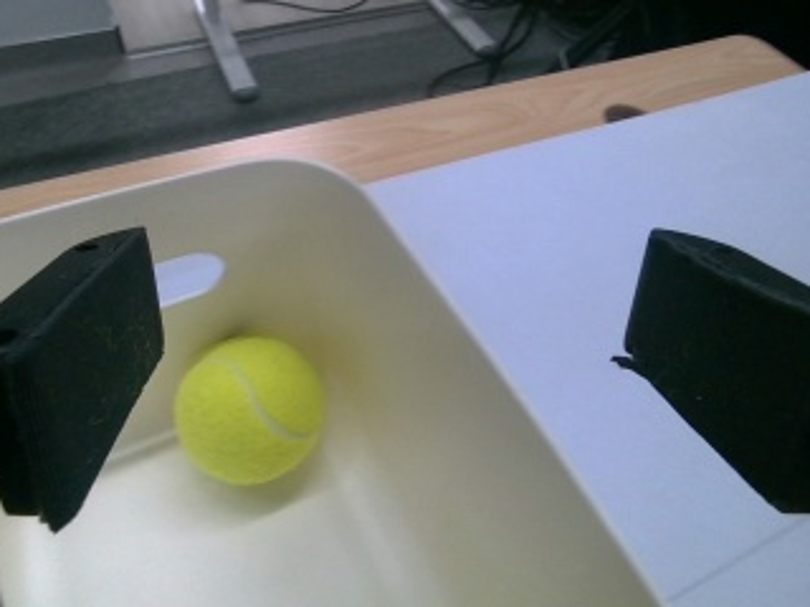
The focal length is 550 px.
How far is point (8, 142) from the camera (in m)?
1.355
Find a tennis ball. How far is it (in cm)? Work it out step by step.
Position in the image: (249, 403)
Opposite edges: (196, 464), (303, 356)
Span in the image = √((303 − 196)² + (464 − 356)²) = 152 px
Actual span ≈ 6.6 cm
Depth = focal length × actual span ÷ span in the image = 550 × 6.6 ÷ 152 = 23.9 cm
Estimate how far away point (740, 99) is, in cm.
50.4
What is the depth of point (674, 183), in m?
0.425
